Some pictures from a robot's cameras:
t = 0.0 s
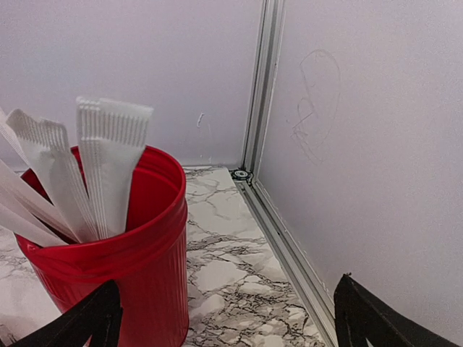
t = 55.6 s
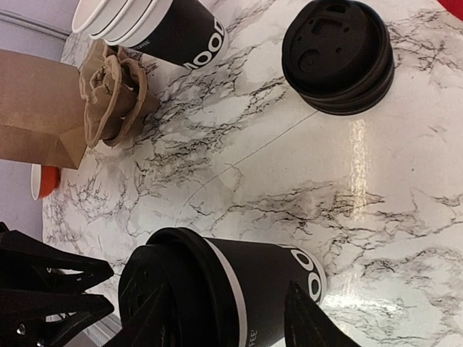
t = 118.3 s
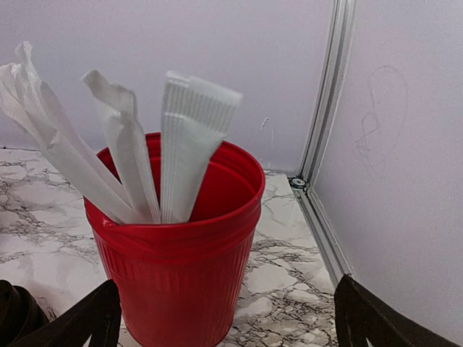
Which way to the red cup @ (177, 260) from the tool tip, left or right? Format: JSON {"result": "left"}
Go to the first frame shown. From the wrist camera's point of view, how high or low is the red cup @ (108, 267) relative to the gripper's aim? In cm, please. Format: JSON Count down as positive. {"down_cm": -1.0}
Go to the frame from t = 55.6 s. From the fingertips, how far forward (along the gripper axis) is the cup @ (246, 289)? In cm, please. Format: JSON {"result_cm": 0.7}
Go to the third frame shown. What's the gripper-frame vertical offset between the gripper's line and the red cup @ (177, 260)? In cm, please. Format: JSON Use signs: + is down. {"down_cm": -0.7}
